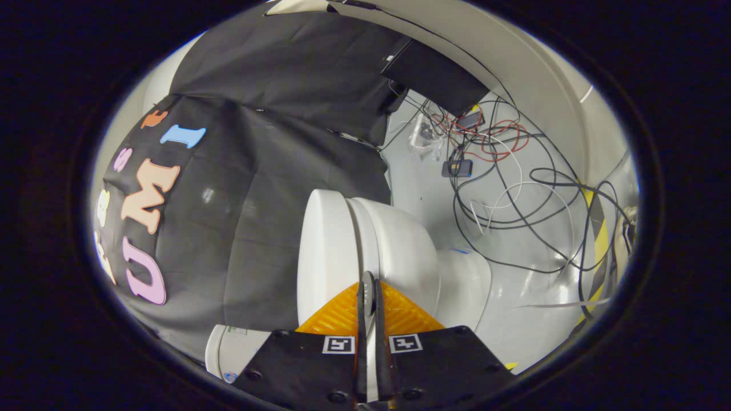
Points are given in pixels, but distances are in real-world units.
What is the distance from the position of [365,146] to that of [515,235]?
3.194 feet

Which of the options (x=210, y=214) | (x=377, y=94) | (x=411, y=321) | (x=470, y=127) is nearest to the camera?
(x=411, y=321)

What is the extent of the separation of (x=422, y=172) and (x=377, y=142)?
1.687ft

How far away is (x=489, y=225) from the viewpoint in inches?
14.92

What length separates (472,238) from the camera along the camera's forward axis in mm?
419

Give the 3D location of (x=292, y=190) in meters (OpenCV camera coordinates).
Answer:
(-0.328, -0.110, 0.740)

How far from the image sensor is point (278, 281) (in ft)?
1.87

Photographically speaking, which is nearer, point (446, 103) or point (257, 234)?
point (446, 103)

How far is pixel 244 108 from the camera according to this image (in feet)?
2.35

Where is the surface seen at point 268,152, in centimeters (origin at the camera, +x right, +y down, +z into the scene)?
(-47.0, -32.6, 74.0)

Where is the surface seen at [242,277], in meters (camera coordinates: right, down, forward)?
(-0.444, 0.257, 0.507)

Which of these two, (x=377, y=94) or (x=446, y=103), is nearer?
(x=446, y=103)

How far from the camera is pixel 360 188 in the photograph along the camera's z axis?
0.92 meters

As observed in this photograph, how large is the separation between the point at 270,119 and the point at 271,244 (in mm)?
751

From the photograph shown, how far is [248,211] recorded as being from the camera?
61.0 centimetres

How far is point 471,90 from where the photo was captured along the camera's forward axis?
386 mm

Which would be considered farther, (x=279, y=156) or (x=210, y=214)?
(x=279, y=156)

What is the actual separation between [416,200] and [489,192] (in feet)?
1.02

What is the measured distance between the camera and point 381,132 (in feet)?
3.36

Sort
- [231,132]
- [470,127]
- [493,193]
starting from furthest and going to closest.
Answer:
[231,132]
[470,127]
[493,193]

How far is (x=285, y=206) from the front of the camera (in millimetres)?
702

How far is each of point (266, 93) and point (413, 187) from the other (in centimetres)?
95.2

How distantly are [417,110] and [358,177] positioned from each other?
1.615ft
